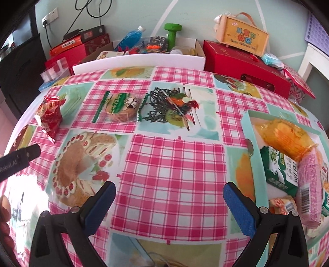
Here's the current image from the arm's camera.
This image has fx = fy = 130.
closer to camera: the red box at pixel (246,67) or the spot at pixel (98,202)? Answer in JSON.
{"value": "spot at pixel (98,202)"}
Say whether the pale green tray at pixel (248,130) sits closer to the lens than the spot at pixel (176,184) does. Answer in JSON.
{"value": false}
nearer the camera? the spot at pixel (117,83) or the cake packet at pixel (122,108)
Answer in JSON.
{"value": "cake packet at pixel (122,108)"}
How far away from the viewer does the spot at pixel (130,164) sit, in mm? Answer in JSON.
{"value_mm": 146}
